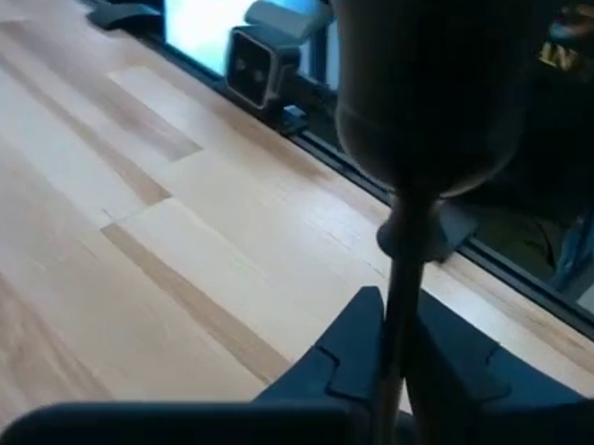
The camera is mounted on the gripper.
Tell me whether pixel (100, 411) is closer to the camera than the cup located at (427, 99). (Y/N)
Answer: Y
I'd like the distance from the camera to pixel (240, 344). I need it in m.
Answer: 0.22 metres
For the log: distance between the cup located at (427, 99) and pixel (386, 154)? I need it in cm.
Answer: 1 centimetre
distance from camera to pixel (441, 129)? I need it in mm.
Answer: 69 millimetres
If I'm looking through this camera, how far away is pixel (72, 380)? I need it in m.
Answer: 0.19 metres
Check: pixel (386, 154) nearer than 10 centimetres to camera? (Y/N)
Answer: Y
